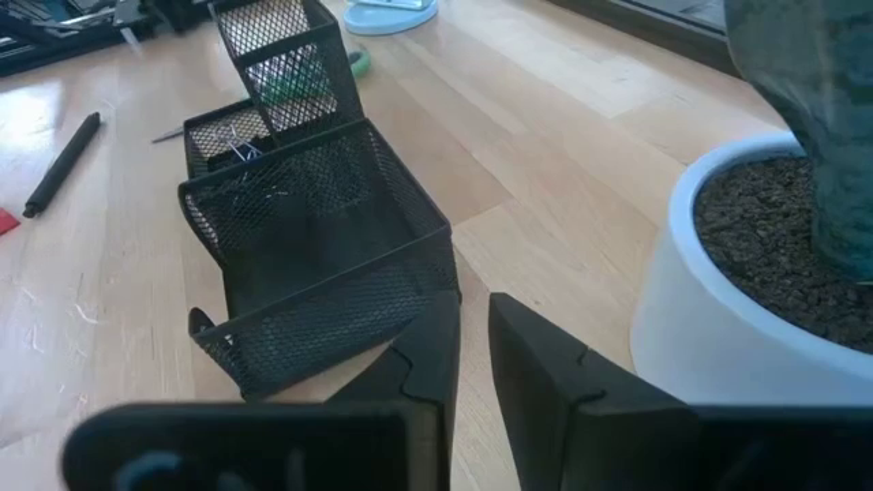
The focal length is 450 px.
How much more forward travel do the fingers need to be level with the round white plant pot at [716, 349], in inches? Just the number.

0.5

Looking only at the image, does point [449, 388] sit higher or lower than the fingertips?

Lower.

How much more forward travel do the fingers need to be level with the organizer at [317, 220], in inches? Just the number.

6.1

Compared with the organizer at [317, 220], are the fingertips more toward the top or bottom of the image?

Bottom.

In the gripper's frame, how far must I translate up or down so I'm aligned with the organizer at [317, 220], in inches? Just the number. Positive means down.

0.9

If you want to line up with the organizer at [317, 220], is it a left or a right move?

left

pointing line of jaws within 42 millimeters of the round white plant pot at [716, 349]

No.

